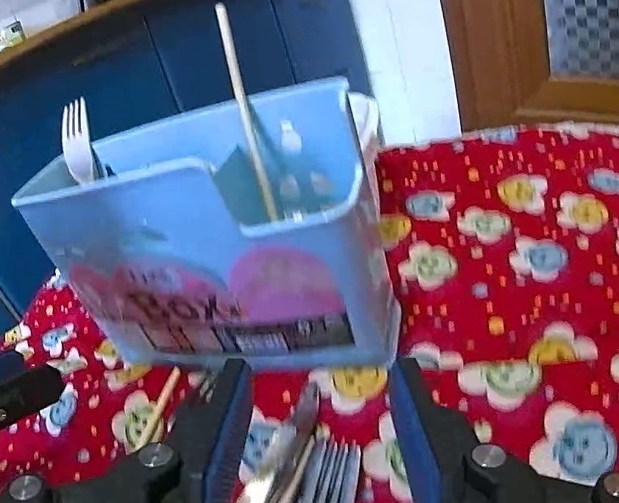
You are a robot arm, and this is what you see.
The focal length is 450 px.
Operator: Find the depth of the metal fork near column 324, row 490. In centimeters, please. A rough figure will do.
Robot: About 18 cm from the camera.
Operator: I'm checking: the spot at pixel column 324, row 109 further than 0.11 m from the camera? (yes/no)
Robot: yes
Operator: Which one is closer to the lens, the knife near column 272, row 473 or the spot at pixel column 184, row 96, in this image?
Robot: The closer one is the knife near column 272, row 473.
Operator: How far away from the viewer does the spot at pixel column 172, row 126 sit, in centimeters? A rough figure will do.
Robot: 23 cm.
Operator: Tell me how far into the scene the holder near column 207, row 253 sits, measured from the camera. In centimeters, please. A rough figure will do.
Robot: Maybe 19 cm.
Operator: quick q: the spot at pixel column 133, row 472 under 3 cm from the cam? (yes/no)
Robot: no
